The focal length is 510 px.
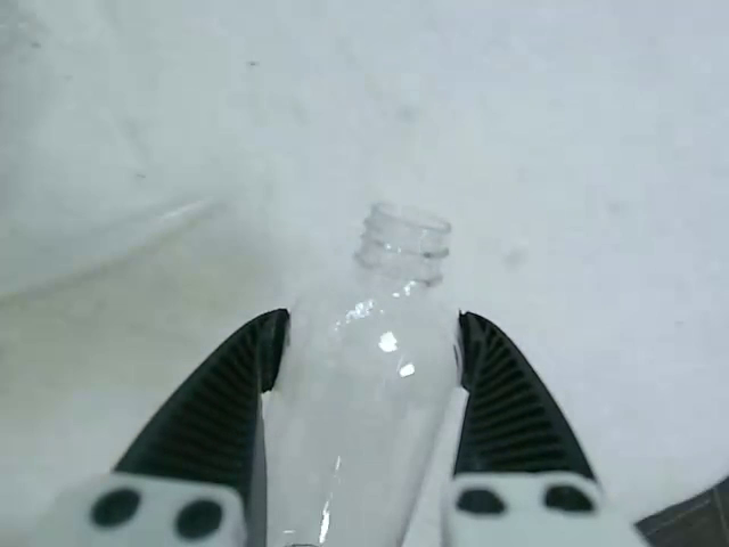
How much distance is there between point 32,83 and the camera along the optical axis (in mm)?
174

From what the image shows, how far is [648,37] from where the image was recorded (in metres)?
0.199

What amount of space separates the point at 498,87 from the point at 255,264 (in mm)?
113

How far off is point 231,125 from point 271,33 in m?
0.035

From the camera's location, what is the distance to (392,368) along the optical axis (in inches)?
5.58

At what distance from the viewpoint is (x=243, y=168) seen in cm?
18.6

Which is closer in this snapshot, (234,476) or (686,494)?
(234,476)

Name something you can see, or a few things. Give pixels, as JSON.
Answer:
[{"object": "clear bottle", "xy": [365, 389]}]

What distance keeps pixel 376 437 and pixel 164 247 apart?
4.07 inches

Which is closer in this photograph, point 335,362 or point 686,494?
point 335,362

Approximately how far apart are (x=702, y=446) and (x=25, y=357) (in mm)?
275

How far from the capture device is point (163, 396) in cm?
19.2

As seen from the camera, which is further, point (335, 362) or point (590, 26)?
point (590, 26)

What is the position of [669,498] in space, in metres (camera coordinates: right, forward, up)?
(0.130, 0.225, -0.098)

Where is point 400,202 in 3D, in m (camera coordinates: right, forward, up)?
(0.010, 0.195, 0.027)

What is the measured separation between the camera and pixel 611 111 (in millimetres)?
201

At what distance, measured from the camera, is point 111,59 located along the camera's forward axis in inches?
6.95

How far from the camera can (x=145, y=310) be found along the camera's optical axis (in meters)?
0.188
